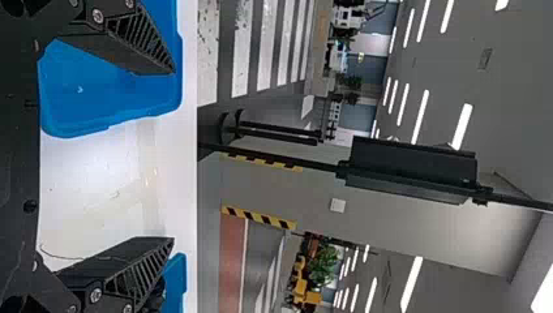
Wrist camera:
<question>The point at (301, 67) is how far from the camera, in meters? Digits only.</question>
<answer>5.946</answer>
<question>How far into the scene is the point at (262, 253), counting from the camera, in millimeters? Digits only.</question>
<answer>5225</answer>
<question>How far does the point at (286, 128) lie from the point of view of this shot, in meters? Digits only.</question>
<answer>2.800</answer>
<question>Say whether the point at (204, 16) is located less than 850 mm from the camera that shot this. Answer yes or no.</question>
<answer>no</answer>
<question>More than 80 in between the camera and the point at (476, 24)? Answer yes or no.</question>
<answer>yes</answer>
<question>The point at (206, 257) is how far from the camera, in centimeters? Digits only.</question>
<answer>285.8</answer>
